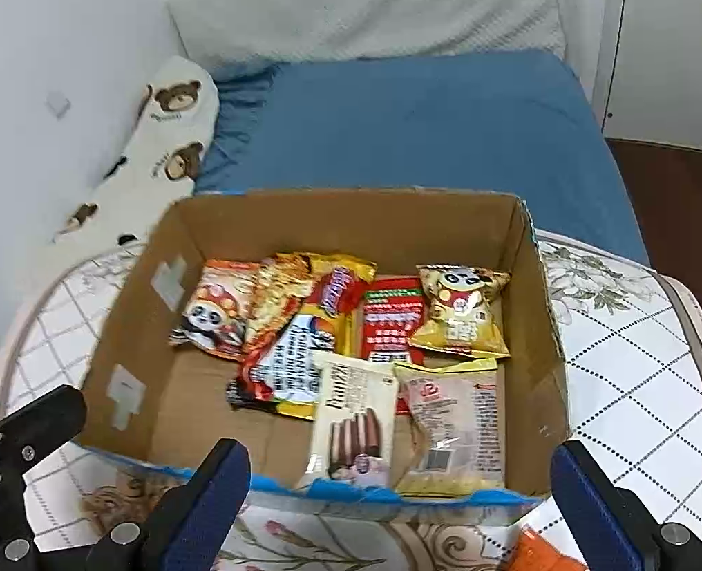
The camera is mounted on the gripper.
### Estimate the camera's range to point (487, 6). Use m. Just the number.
1.34

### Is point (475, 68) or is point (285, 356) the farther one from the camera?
point (475, 68)

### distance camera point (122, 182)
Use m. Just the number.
1.21

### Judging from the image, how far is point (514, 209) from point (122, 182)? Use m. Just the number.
1.26

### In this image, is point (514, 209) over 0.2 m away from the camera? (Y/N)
Y.

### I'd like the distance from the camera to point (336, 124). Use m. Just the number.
1.26

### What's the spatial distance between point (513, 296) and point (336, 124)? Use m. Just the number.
1.05

